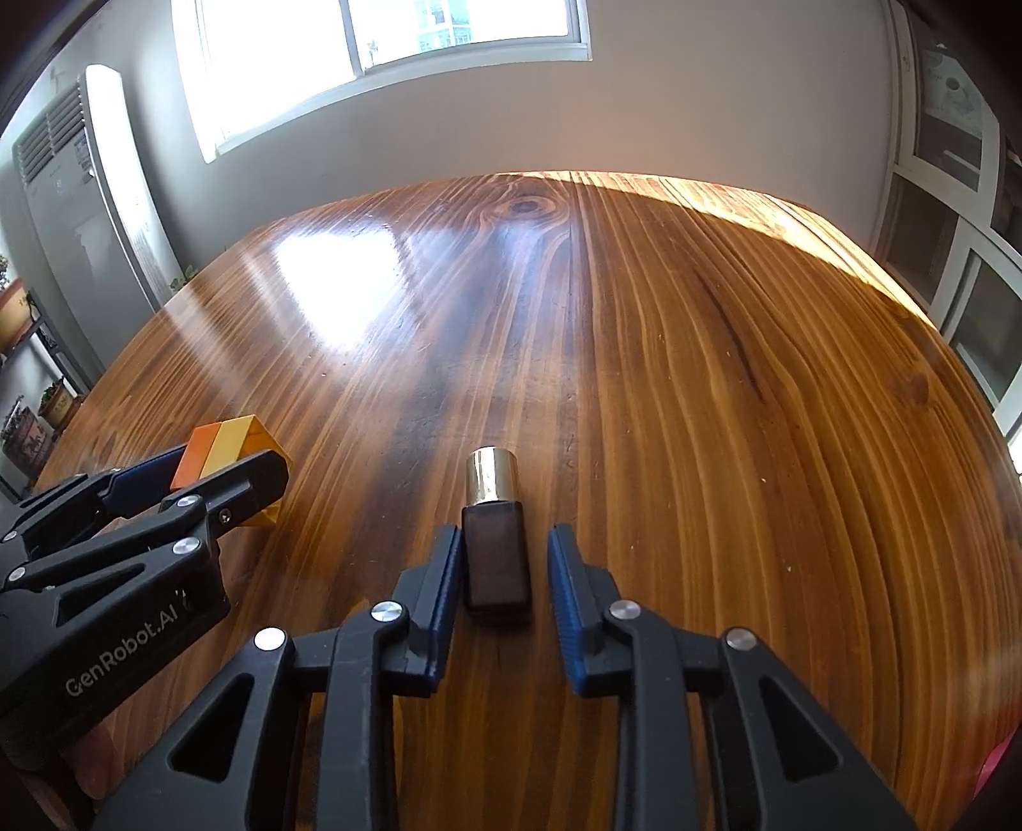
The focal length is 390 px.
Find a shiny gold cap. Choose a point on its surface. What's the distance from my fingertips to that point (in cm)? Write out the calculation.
Where the fingertips would meet: at (506, 546), depth ≈ 12.9 cm
Shiny gold cap: at (490, 473), depth ≈ 13.7 cm
Ahead = object depth - fingertip depth = 13.7 - 12.9 = 0.8 cm
Right of the fingertips ≈ -0.5 cm
Down from the fingertips ≈ -2.4 cm
Total distance = √(ahead² + right² + down²) = √(0.8² + (-0.5)² + (-2.4)²) = 2.6 cm
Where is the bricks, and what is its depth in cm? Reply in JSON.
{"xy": [220, 444], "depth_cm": 12.3}
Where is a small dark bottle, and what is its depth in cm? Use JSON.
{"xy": [497, 562], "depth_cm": 11.4}
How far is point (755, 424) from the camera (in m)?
0.15
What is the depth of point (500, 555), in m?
0.12
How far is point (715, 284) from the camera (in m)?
0.23
